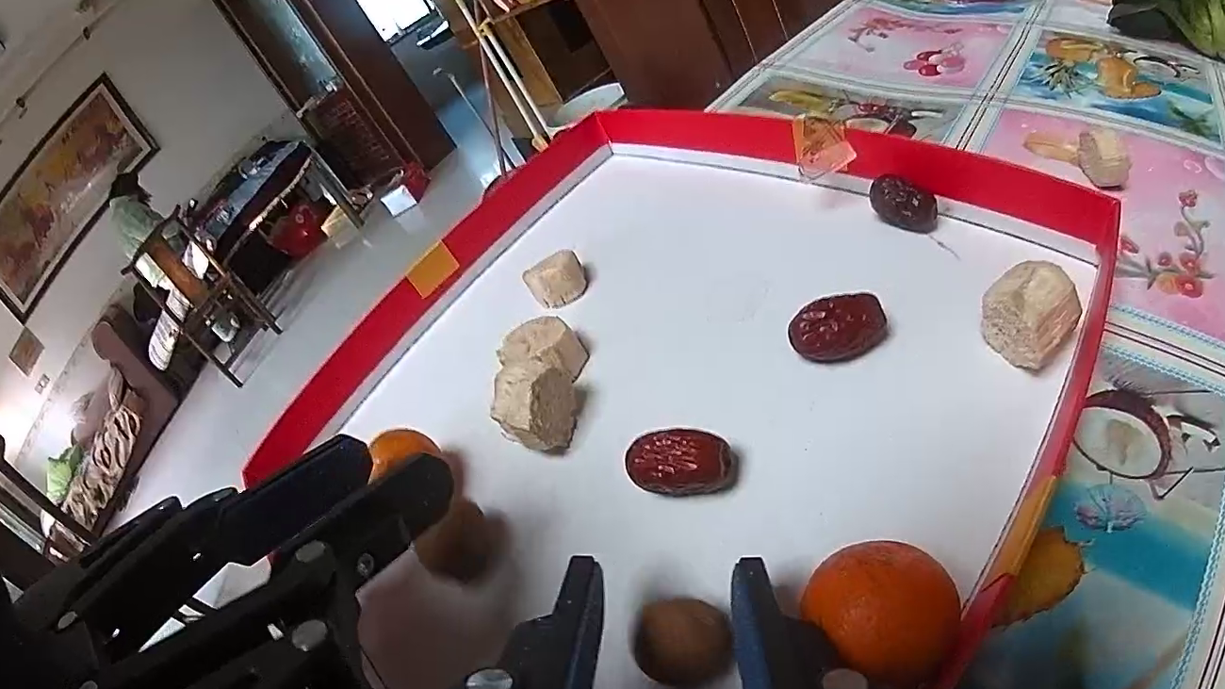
Starting at the orange fruit at (885, 603) and applying the offset to the small brown round fruit at (680, 647) twice, on which side of the small brown round fruit at (680, 647) do you land, right or left?
A: right B: left
B
If you stood in front of the camera facing into its lens, which hand would be on the side of the date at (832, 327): left or right?
A: left B: right
A
Which side of the orange fruit at (885, 603), left or right in the image, would need padding to protect it from a sideways knock against the small brown round fruit at (680, 647)?
A: right B: left
B
Compared with the orange fruit at (885, 603), does the date need the focus ring turned more toward infinity?
A: yes B: no
A
